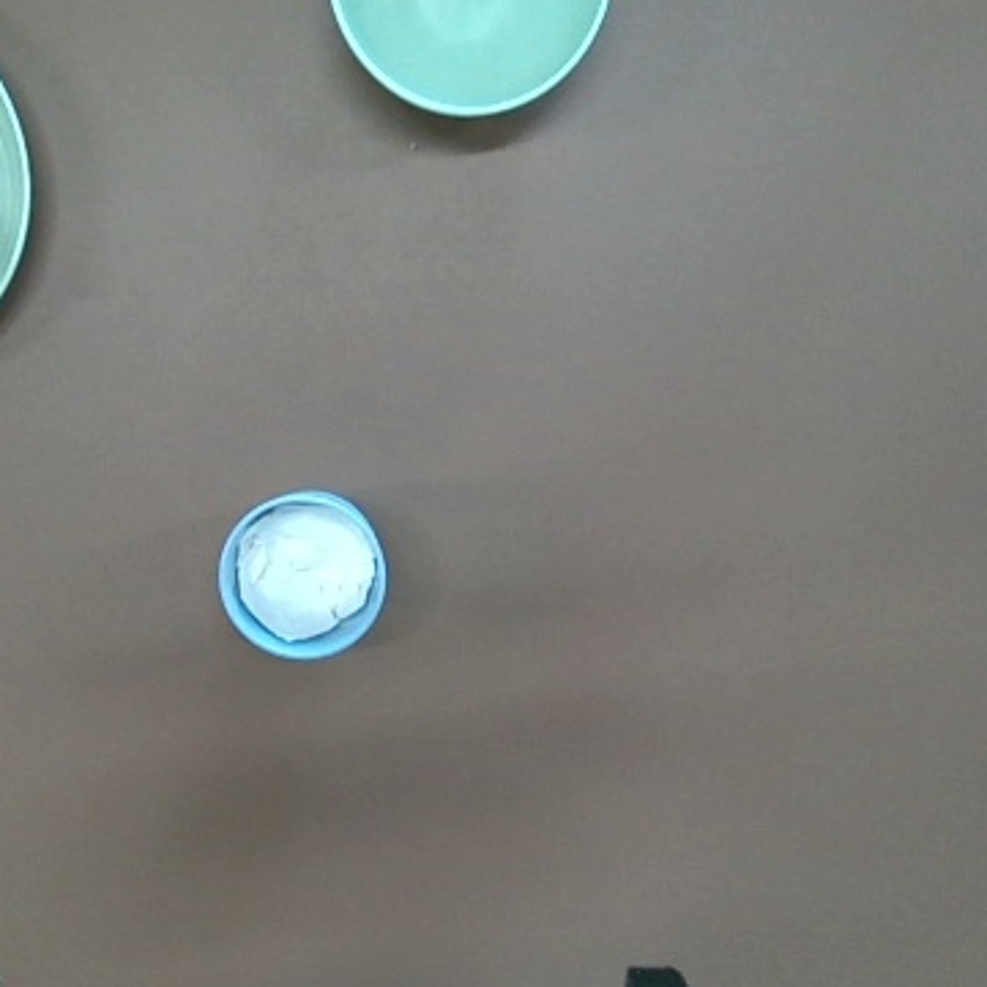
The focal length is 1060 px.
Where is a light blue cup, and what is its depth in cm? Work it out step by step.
Pixel: (468, 17)
Endpoints: (337, 20), (602, 20)
Size in the image = 602 − 337 = 265 px
Physical size ≈ 12.7 cm
Depth = focal length × physical size / size in the image = 1060 × 12.7 / 265 = 50.8 cm
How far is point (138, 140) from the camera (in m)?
0.557
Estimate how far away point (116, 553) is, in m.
0.602
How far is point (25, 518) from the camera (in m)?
0.598
